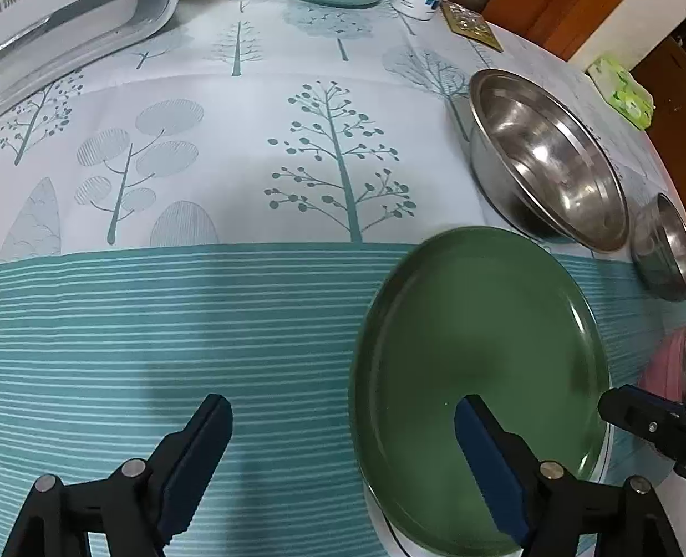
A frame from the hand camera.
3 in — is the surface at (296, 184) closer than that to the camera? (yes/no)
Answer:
No.
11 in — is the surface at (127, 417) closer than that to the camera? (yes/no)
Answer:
Yes.
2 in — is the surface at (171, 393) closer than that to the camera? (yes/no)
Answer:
No.
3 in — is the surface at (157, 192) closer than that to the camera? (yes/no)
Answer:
No.
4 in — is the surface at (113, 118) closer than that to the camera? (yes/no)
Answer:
No.
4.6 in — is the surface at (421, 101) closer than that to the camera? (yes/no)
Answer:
No.
